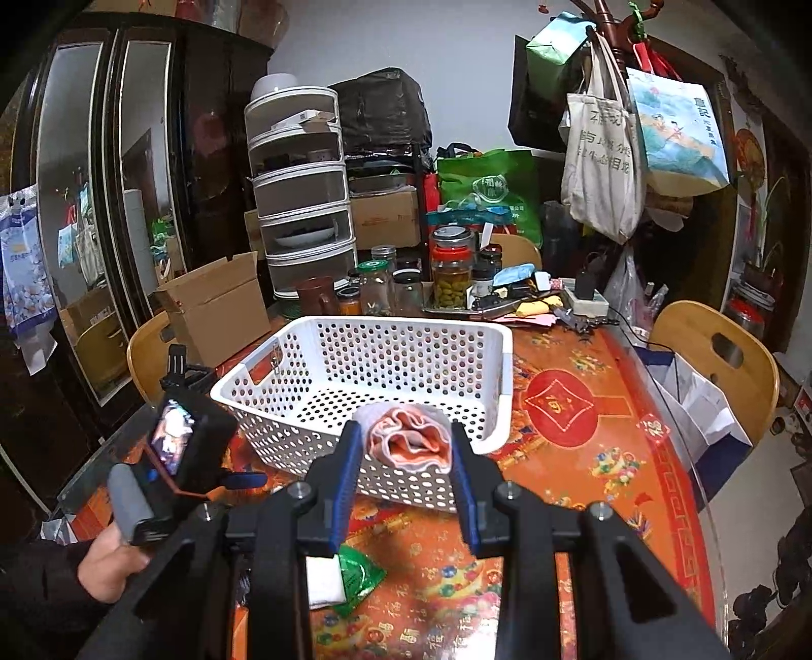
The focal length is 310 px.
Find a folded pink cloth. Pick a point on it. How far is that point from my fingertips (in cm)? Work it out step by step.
Where the fingertips would meet: pixel (404, 435), depth ≈ 12.9 cm
Folded pink cloth: pixel (411, 438), depth ≈ 11.5 cm
Ahead = object depth - fingertip depth = 11.5 - 12.9 = -1.4 cm
Right of the fingertips ≈ 0.3 cm
Down from the fingertips ≈ -0.2 cm
Straight-line distance = √(ahead² + right² + down²) = √((-1.4)² + 0.3² + (-0.2)²) = 1.4 cm
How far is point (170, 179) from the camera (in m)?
0.733
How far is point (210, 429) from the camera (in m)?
0.167
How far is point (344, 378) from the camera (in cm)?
47.8
